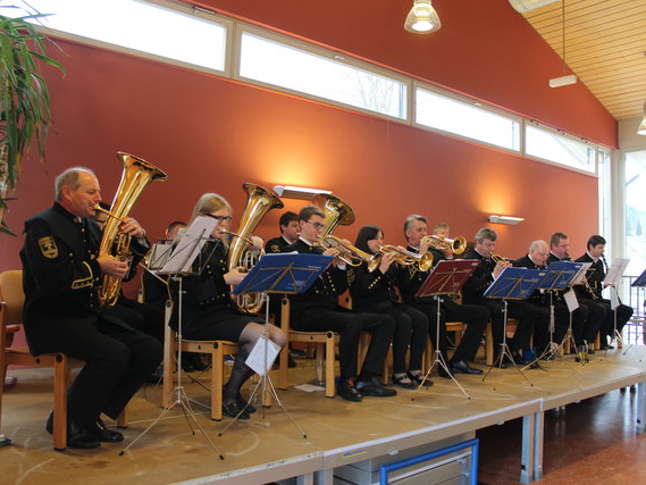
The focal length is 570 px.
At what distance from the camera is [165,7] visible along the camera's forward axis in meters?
5.45

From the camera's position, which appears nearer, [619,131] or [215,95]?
[215,95]

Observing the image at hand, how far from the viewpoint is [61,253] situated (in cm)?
277

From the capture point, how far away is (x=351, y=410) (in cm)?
358

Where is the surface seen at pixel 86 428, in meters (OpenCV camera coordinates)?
(-1.16, 0.91, 2.80)

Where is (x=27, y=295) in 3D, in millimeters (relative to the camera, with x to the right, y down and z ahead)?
(-1458, 264, 2823)

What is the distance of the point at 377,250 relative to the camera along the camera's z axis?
4.50m

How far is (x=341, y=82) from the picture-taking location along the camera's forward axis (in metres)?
6.95

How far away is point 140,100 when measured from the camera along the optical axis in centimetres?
532

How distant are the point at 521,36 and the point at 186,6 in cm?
619

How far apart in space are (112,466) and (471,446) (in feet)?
6.69

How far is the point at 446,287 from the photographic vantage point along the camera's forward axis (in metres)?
4.21

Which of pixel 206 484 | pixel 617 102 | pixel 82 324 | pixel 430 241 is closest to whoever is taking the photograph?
pixel 206 484

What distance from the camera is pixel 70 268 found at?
2.75m

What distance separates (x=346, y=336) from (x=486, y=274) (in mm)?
1983

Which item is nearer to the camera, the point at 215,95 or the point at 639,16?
the point at 215,95

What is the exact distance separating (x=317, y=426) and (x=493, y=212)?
21.7 ft

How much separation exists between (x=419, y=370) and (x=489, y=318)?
0.95 metres

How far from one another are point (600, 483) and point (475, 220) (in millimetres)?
5407

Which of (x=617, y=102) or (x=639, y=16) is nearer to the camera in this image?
(x=639, y=16)

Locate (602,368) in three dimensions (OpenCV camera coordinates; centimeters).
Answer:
(265, 120, 534)

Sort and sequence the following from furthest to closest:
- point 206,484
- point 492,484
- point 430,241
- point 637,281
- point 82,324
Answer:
point 637,281, point 430,241, point 492,484, point 82,324, point 206,484

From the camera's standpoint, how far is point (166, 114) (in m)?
5.48
